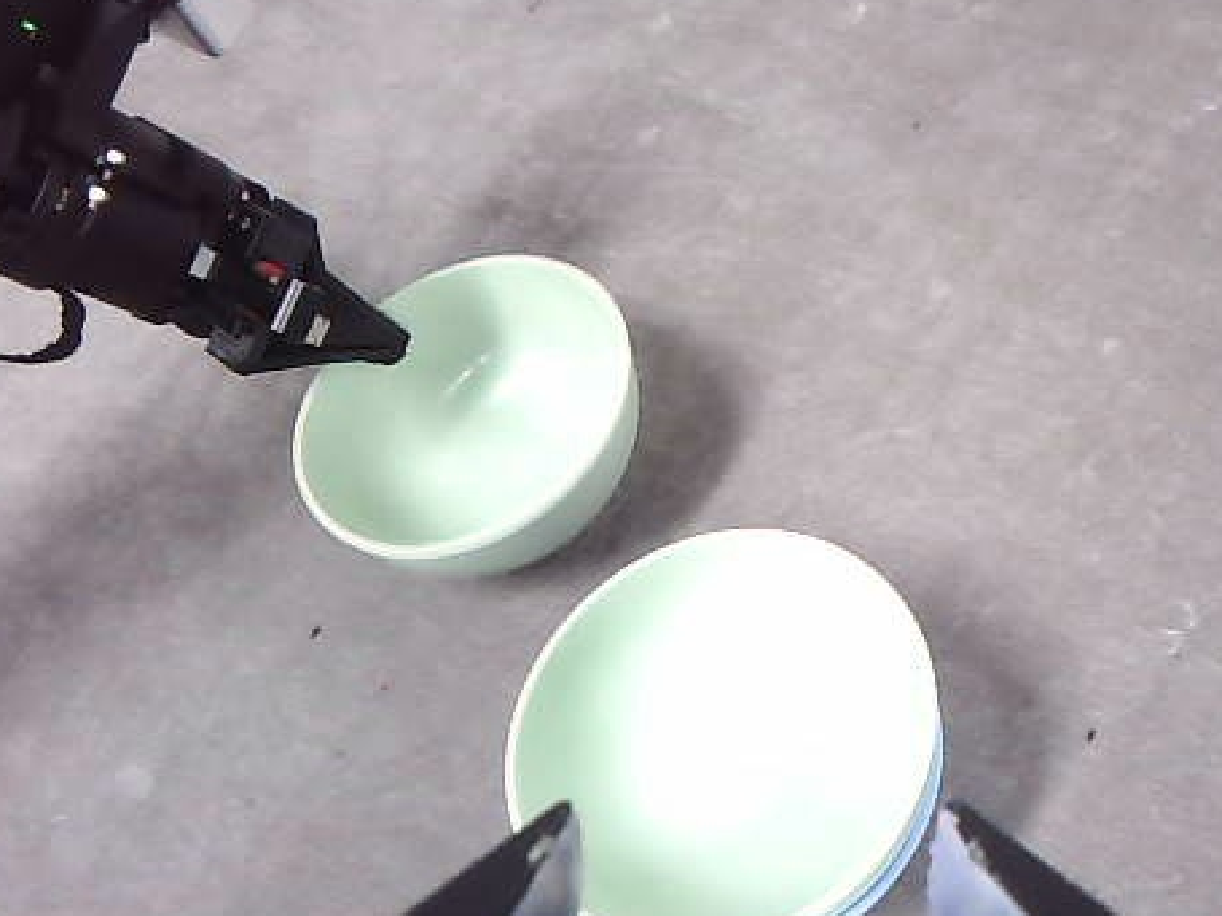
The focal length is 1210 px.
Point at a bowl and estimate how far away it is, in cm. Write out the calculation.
Location: (460, 458)
Opposite edges: (299, 415), (635, 415)
Size in the image = 635 - 299 = 336 px
True size ≈ 12.8 cm
Distance = focal length × true size / size in the image = 1210 × 12.8 / 336 = 46.1 cm
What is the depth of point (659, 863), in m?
0.38
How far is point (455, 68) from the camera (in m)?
0.64
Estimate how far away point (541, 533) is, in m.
0.45
